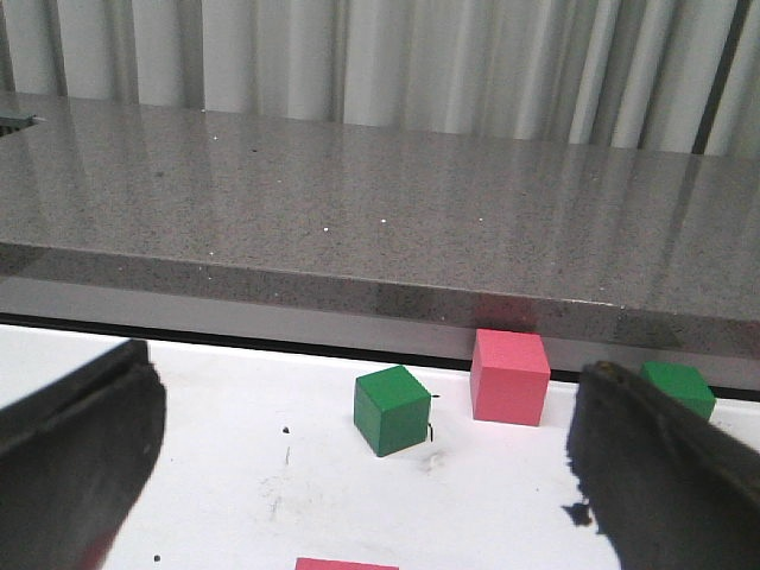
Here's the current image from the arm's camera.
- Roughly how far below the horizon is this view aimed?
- ~29 deg
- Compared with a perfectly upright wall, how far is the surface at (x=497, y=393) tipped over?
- ~0 deg
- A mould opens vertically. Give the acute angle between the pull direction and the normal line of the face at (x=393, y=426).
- ~89 deg
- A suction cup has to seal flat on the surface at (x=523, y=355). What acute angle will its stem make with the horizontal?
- ~89 deg
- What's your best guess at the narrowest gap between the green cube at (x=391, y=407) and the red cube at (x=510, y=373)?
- ~5 cm
